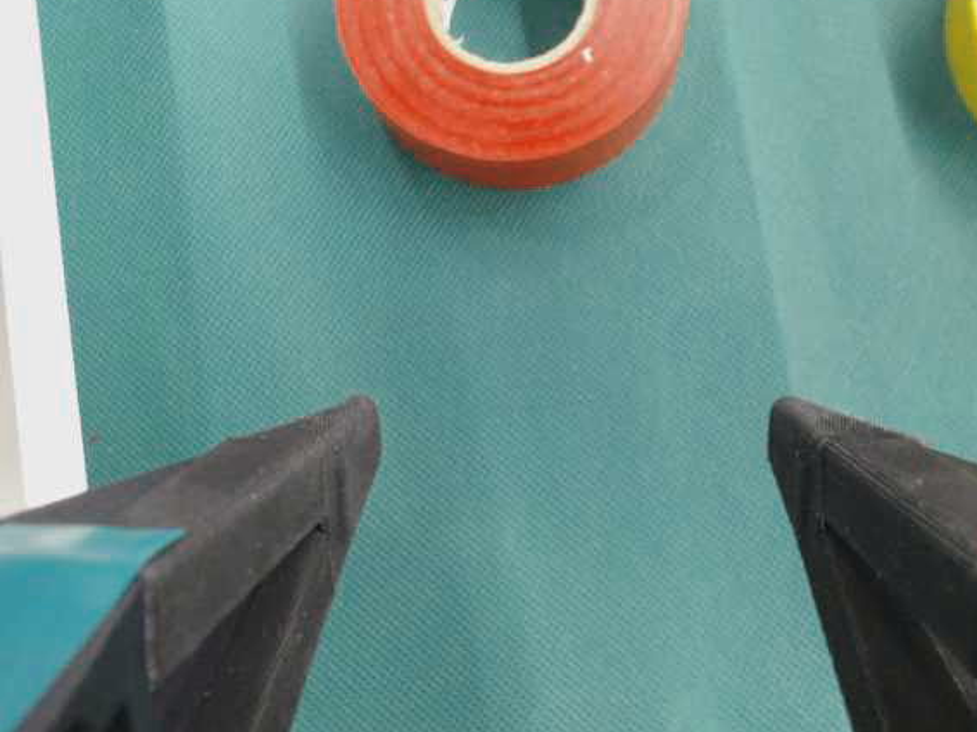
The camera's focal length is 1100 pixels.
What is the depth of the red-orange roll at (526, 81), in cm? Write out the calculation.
Real size ≈ 6.6 cm
Endpoints: (358, 81), (674, 81)
Size in the image = 674 - 358 = 316 px
Depth = focal length × real size / size in the image = 1100 × 6.6 / 316 = 23.0 cm
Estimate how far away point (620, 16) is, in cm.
22.6
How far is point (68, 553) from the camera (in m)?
0.100
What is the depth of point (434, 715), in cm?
22.4
